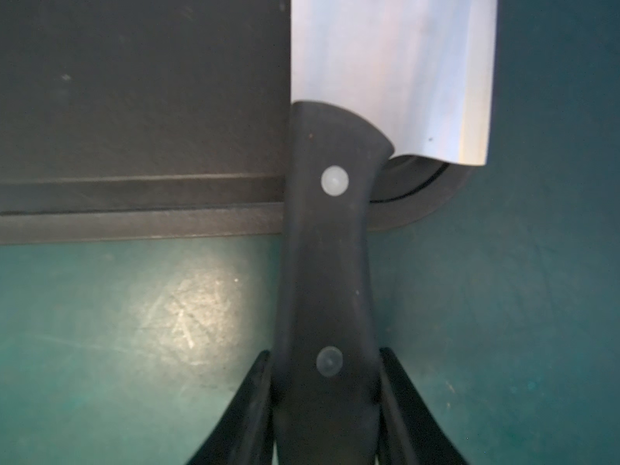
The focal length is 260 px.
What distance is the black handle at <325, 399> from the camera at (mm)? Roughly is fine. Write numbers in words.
seventy-six millimetres
